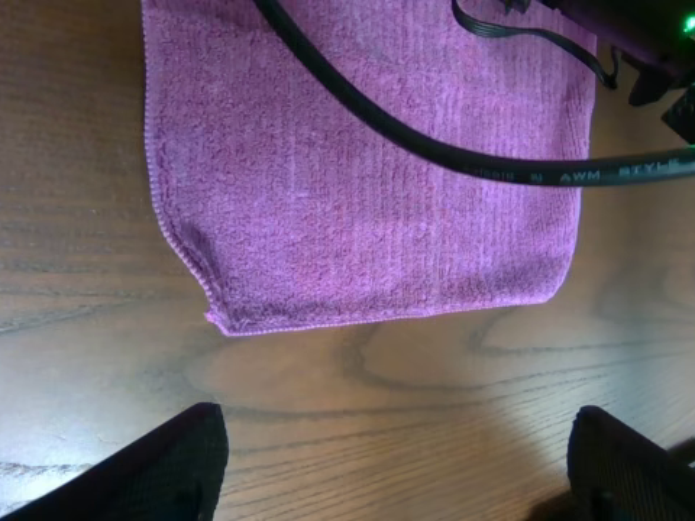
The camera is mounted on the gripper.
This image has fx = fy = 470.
How far must the fingertips go to be at the cloth near 329,233? In centimeters, please.
The gap is 17.5 cm.
